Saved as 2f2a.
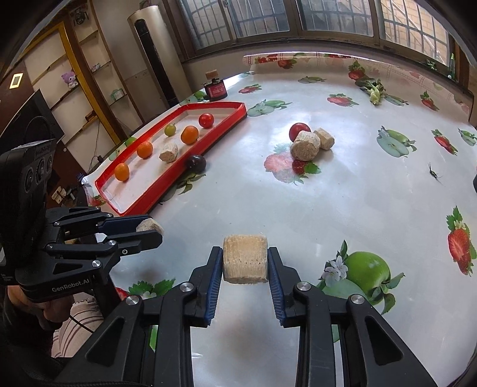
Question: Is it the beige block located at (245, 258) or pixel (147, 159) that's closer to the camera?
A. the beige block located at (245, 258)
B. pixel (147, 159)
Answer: A

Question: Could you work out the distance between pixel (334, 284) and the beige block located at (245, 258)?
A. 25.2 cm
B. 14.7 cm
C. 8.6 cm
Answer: C

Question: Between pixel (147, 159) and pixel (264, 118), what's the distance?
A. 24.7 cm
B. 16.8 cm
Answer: A

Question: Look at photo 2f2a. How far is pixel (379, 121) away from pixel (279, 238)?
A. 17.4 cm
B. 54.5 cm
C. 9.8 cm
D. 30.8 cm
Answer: D

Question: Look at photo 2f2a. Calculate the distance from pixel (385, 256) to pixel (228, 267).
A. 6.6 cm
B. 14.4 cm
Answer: B

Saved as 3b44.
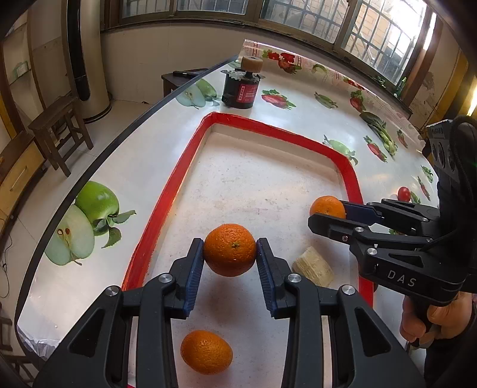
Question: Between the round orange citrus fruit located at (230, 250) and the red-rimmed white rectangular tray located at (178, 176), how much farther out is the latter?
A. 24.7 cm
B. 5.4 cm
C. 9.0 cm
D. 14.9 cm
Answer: B

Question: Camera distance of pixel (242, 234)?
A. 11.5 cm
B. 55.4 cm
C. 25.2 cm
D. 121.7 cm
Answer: A

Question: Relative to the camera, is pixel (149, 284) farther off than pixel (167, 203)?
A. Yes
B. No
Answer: B

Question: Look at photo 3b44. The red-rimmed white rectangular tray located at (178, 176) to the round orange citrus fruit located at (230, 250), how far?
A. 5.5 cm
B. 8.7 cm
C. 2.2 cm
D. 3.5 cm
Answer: B

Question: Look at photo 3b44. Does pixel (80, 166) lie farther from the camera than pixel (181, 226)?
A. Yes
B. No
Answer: A

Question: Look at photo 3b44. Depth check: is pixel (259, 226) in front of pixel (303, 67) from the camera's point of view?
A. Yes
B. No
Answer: A

